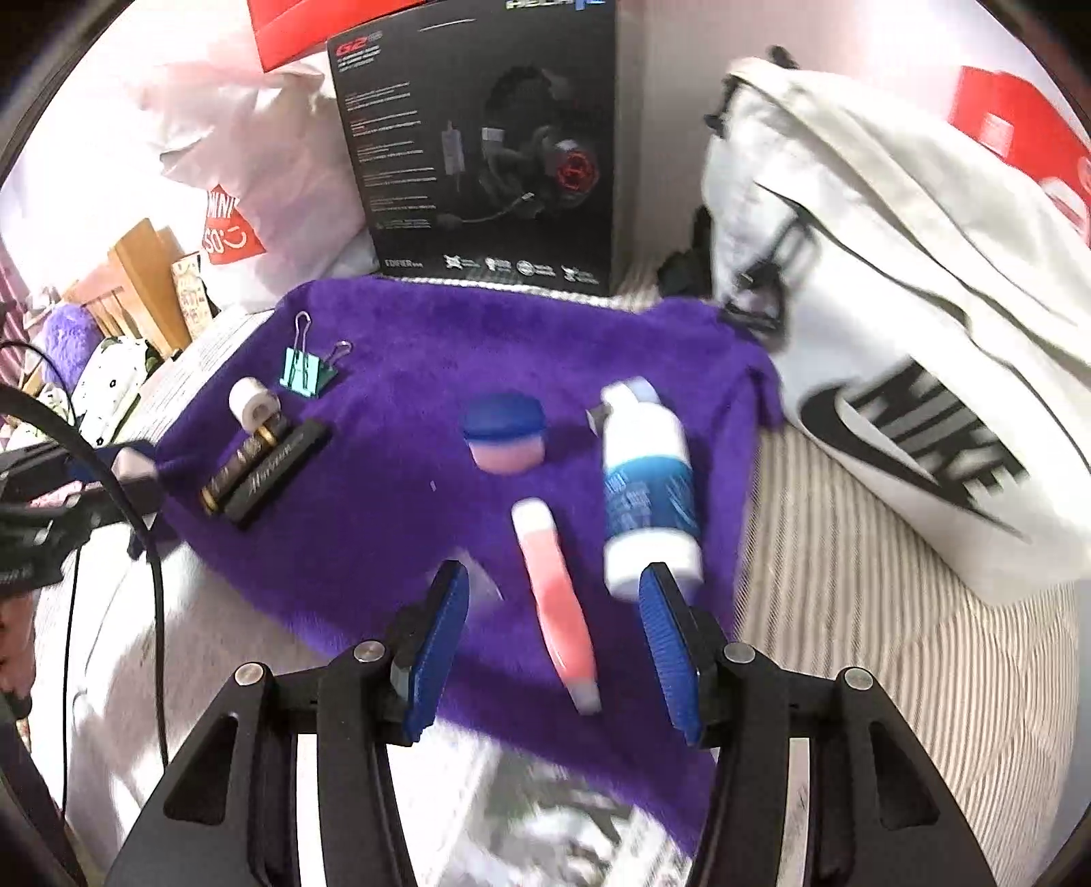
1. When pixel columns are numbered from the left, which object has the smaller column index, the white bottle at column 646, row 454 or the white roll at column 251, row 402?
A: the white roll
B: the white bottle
A
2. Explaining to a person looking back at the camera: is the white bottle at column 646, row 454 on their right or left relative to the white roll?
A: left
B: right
A
